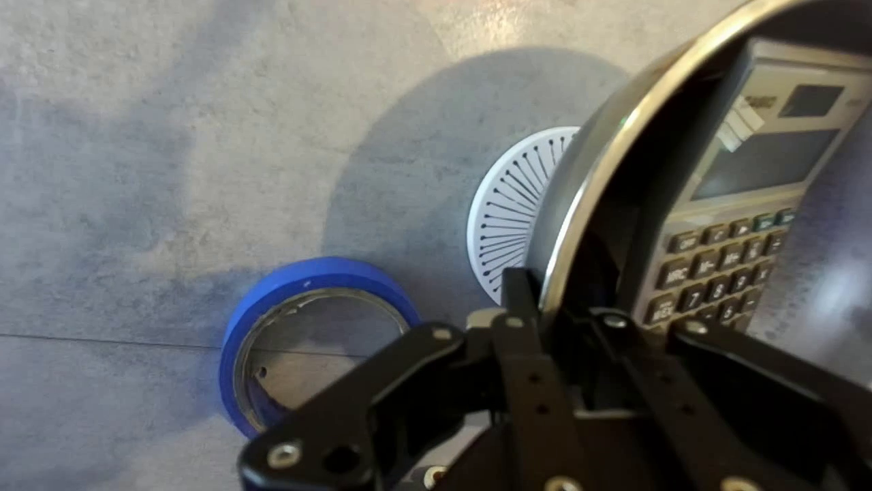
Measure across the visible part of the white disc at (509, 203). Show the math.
True size ~ 8.2 cm
Endpoints: (477, 281), (539, 132)
Apparent size = sqrt((539 - 477)**2 + (281 - 132)**2) = 161 px
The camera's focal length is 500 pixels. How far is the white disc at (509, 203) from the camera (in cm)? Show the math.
Depth = focal length * true size / apparent size = 500 * 8.2 / 161 = 25.5 cm
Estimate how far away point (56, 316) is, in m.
0.217
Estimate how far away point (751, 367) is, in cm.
10.6
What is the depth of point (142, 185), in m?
0.211
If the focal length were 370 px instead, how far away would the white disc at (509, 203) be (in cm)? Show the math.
Depth = focal length * true size / apparent size = 370 * 8.2 / 161 = 18.8 cm
